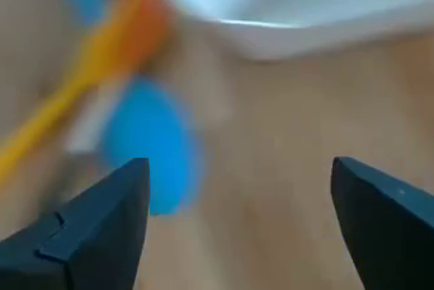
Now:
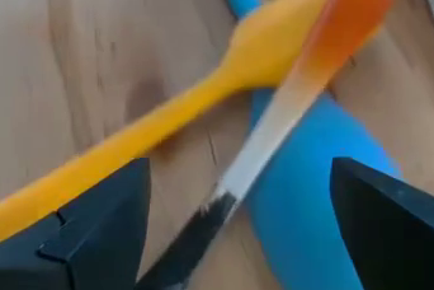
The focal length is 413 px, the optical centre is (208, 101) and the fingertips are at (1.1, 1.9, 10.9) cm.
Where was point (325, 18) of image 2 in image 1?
[126, 35]
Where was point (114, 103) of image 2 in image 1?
[23, 97]
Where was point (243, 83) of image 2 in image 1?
[86, 83]
